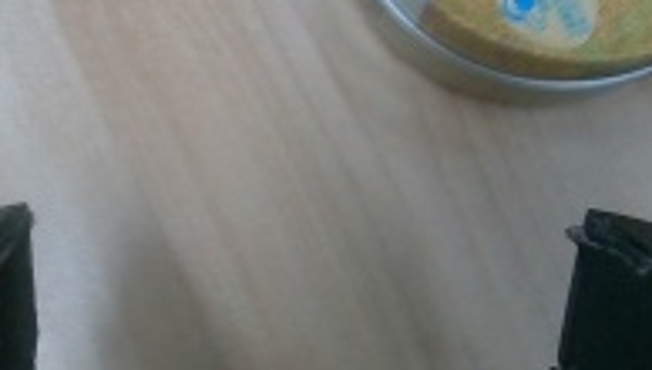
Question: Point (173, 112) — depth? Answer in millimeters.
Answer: 134 millimeters

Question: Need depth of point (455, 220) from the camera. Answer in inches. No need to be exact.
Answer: 5 inches

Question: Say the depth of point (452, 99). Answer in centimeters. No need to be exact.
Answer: 14 centimeters

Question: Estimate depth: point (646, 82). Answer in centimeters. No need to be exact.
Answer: 14 centimeters

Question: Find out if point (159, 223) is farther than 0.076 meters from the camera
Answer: yes

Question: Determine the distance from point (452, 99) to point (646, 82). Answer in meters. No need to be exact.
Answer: 0.04 meters

